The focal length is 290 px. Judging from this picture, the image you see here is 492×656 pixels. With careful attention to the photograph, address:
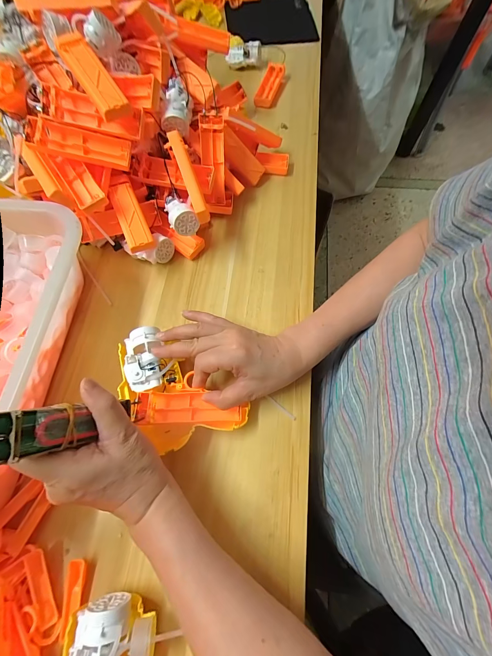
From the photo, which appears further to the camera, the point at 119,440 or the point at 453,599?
the point at 119,440

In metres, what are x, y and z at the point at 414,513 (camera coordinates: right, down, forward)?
(0.099, 0.109, 0.169)

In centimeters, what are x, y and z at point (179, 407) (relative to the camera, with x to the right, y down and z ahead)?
(-7.3, 8.7, 31.3)

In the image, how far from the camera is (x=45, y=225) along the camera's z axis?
35.0 cm

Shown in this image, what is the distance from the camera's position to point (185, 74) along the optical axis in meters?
0.366

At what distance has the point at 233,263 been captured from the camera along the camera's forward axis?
0.407 metres

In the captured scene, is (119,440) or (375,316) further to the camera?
(375,316)

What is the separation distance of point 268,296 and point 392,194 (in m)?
1.358

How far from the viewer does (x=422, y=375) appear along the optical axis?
0.199 meters

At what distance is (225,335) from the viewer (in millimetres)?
297

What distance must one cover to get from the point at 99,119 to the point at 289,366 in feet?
1.173

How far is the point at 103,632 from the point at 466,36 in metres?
1.822

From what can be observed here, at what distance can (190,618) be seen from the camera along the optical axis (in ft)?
0.653

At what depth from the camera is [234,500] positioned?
29.1 cm

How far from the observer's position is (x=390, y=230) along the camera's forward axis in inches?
51.85

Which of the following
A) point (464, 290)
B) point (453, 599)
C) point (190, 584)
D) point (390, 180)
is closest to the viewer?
point (453, 599)

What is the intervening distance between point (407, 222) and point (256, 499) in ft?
4.703

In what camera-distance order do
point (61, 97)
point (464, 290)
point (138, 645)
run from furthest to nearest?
point (61, 97), point (138, 645), point (464, 290)

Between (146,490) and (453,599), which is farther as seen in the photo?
(146,490)

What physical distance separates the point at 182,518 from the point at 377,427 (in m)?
0.172

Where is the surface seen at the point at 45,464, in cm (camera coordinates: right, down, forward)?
(-14.2, 9.7, 20.4)

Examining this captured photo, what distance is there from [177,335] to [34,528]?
0.235 meters

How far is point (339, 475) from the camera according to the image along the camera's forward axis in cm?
29.2
